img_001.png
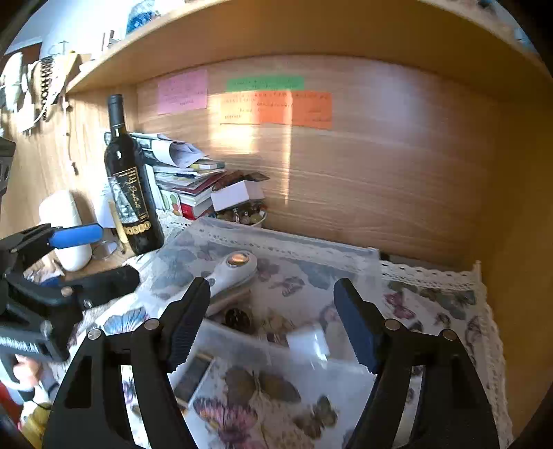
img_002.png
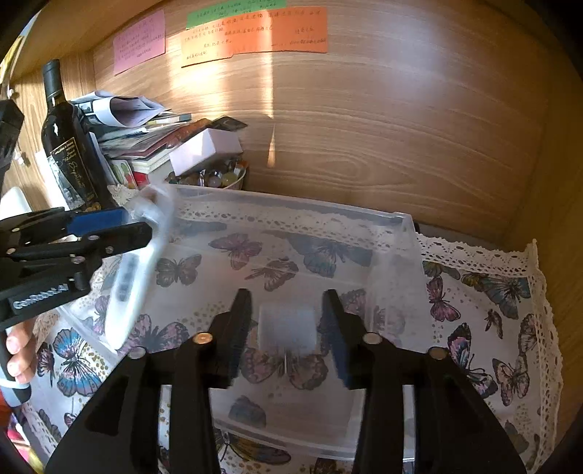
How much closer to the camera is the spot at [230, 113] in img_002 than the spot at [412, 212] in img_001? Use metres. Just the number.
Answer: 0.051
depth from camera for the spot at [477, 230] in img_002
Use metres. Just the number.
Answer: 0.249
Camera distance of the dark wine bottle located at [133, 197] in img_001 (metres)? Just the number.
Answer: 0.287
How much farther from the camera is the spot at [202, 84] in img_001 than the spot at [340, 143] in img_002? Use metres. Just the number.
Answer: 0.074
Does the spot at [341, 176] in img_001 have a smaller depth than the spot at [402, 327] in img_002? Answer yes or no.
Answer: no
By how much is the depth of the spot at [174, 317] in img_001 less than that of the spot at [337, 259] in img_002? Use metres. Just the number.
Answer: 0.143
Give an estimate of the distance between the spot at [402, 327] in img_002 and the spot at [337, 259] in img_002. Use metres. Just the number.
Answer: 0.093
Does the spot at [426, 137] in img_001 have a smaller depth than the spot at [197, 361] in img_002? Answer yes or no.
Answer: no
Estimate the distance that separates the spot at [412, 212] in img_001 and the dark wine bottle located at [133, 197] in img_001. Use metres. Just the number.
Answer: 0.467
